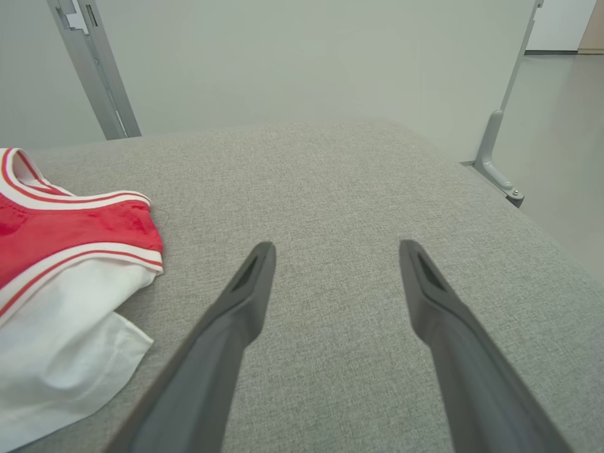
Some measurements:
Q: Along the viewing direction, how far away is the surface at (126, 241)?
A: About 21.7 cm from the camera.
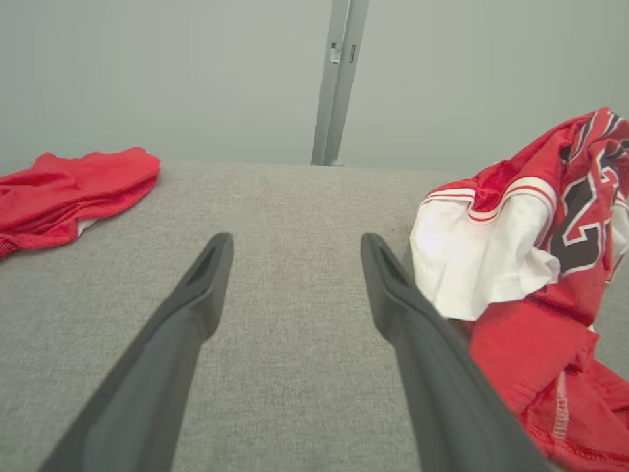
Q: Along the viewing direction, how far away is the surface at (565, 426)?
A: About 18.9 cm from the camera.
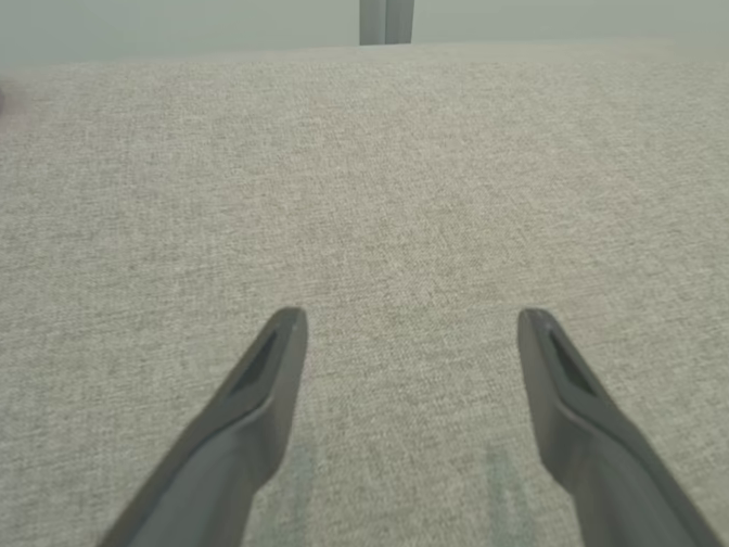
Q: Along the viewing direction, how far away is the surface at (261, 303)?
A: About 15.8 cm from the camera.
